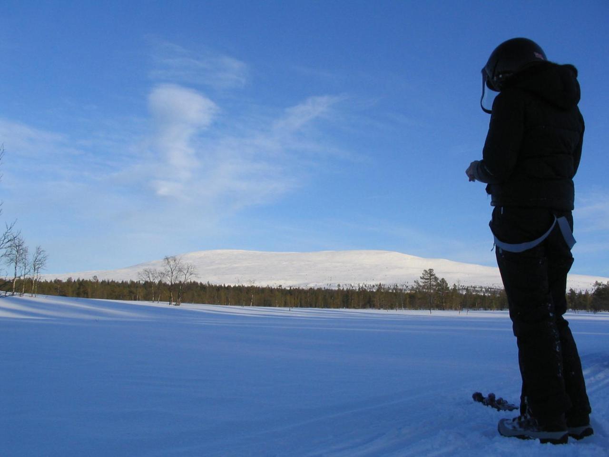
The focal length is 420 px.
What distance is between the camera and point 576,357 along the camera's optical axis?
1.96m

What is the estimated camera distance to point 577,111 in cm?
210

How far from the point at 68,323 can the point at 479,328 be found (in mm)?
16105

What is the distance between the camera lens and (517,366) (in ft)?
15.9

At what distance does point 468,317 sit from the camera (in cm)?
3684

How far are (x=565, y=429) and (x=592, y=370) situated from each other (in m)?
2.64

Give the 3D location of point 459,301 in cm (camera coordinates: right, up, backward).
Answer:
(2921, -1368, -7856)

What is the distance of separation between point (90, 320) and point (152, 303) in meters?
32.3

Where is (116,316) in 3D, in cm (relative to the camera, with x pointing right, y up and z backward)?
(-1137, -532, -2523)

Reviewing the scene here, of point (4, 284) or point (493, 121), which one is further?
point (4, 284)

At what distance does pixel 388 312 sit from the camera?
47938mm

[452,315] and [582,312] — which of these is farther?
[582,312]

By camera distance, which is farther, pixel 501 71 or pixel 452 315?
pixel 452 315

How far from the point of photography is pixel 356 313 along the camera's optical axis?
39969 mm

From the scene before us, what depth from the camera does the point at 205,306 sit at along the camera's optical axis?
47.6 metres

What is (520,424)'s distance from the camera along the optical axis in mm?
1796

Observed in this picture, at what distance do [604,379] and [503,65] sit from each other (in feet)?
8.82

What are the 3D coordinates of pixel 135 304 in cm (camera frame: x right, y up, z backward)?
(-1541, -698, -3806)

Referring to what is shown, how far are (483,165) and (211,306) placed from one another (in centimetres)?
4666

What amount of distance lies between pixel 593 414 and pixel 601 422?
0.58 feet

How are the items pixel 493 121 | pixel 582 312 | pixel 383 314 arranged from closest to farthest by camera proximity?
pixel 493 121 → pixel 383 314 → pixel 582 312

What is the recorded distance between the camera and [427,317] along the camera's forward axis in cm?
3544

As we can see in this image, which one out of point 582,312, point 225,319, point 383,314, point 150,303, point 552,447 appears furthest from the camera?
point 582,312
